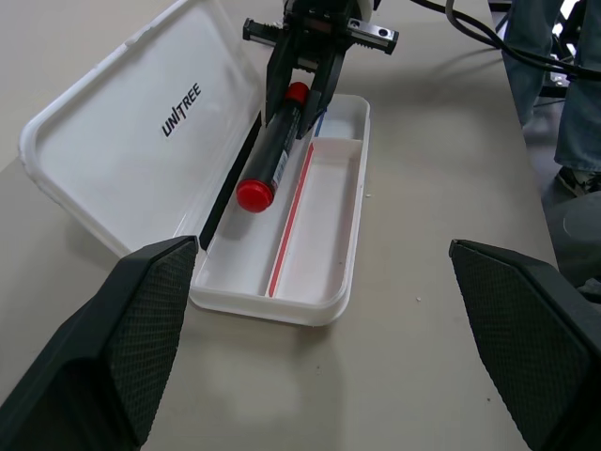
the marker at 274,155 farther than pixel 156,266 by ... 13.8 cm.
